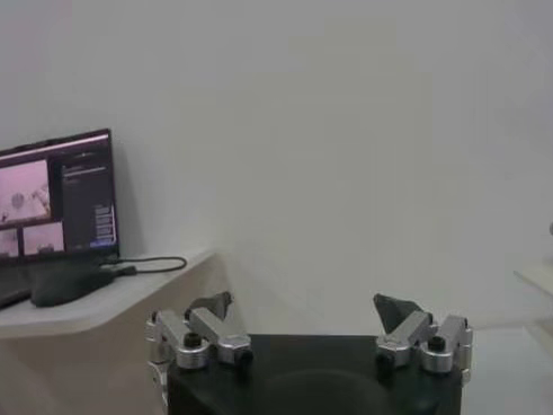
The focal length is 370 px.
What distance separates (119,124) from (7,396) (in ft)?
2.125

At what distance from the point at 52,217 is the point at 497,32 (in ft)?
2.862

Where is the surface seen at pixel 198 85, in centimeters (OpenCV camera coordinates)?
(-14.6, -22.9, 70.2)

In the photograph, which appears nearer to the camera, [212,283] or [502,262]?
[502,262]

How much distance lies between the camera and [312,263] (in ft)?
2.235

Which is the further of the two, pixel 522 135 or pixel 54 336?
pixel 54 336

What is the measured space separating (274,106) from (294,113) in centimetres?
4.0

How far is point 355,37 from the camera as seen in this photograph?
0.642 m

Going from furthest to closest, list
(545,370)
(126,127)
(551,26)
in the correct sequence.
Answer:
1. (126,127)
2. (551,26)
3. (545,370)

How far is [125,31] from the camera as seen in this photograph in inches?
28.44

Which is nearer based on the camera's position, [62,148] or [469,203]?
[469,203]

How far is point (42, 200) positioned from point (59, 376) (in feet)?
1.236

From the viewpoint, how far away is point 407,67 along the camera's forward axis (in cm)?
62.9

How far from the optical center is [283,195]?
2.243 ft

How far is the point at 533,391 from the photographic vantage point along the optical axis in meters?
0.454

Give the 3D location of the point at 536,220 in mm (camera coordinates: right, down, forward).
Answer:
(439, 22, 604)

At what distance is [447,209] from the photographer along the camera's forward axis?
0.630 meters

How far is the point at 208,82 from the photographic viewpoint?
698 millimetres

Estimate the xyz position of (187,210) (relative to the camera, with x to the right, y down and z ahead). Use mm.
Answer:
(-171, 5, 721)

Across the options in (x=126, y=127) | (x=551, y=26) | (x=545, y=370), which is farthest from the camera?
(x=126, y=127)

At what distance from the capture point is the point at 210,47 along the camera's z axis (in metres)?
0.693

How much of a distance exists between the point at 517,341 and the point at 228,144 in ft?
1.945

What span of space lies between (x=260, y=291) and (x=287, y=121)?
1.050ft
